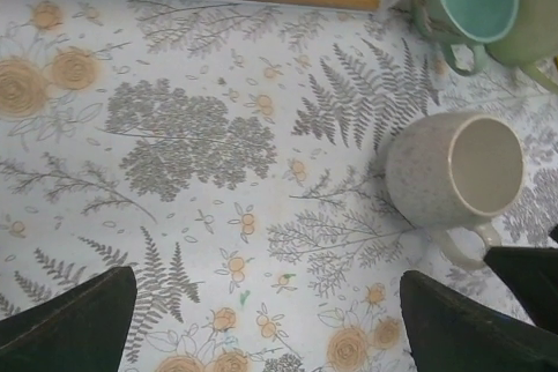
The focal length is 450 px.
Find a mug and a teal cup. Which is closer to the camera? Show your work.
Mug: pixel (439, 192), depth ≈ 33.5 cm
Teal cup: pixel (466, 5), depth ≈ 40.9 cm
Depths: 33.5 < 40.9
Answer: mug
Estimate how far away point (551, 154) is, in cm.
48.1
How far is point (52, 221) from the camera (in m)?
0.31
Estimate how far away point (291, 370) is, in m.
0.38
